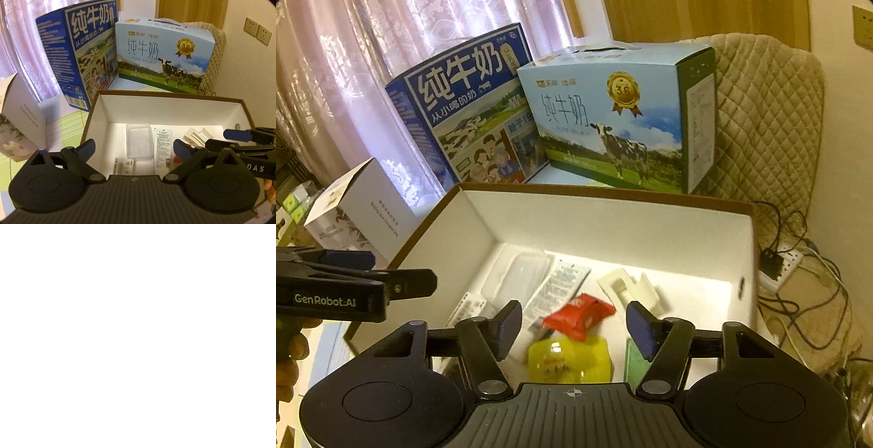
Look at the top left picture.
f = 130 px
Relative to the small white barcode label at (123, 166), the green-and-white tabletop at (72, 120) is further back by 0.10 m.
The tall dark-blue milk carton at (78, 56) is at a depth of 0.23 m.
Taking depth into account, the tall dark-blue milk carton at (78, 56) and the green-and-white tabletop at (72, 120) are 0.19 m apart.
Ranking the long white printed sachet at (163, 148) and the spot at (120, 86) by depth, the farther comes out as the spot at (120, 86).
